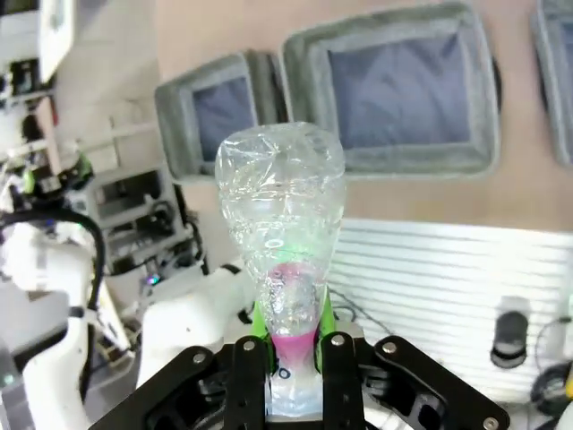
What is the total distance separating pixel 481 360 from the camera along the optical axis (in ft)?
2.05

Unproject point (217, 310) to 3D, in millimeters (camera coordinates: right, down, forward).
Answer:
(-127, 168, 596)

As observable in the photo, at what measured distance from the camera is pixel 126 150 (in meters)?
2.59

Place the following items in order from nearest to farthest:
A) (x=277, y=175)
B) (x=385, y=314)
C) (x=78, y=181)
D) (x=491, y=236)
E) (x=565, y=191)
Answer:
1. (x=277, y=175)
2. (x=565, y=191)
3. (x=78, y=181)
4. (x=491, y=236)
5. (x=385, y=314)

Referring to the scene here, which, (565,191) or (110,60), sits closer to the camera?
(565,191)

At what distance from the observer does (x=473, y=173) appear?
34.8 cm

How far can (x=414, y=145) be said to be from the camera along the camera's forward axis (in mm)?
447

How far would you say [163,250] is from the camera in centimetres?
230.1

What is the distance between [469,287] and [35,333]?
5001 mm

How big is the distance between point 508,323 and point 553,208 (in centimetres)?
31.1

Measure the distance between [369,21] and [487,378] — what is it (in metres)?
0.80

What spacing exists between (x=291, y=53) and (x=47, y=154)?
1867mm

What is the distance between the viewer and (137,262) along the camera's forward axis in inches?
79.51

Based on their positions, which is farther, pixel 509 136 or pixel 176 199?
pixel 176 199

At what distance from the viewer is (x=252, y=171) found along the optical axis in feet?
0.36

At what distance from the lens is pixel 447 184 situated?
0.44 metres

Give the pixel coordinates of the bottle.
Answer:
(282, 216)

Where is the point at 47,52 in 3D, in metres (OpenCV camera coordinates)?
(-1.302, -0.930, 1.284)
